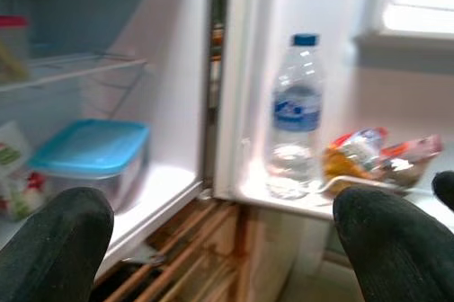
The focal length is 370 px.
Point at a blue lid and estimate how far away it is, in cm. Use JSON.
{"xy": [91, 147], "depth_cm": 51.3}
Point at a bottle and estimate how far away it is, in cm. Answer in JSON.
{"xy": [297, 93], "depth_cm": 46.0}
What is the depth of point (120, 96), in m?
0.619
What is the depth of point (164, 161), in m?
0.633
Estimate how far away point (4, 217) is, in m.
0.459
